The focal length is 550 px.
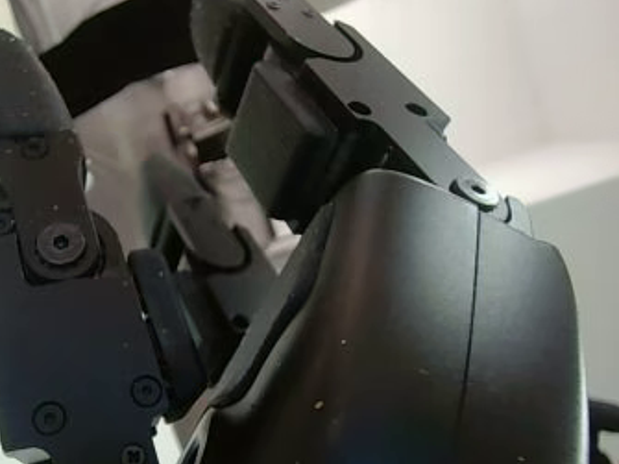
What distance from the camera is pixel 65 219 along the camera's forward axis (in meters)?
0.077

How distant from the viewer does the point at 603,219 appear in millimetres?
3090

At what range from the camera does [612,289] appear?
3.086 metres

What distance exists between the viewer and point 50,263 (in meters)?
0.073

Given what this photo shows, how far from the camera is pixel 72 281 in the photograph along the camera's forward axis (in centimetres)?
7.3

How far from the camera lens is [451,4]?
376.3cm

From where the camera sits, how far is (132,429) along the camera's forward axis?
0.215 ft

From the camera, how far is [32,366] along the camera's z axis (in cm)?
6.6

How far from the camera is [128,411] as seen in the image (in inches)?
2.63
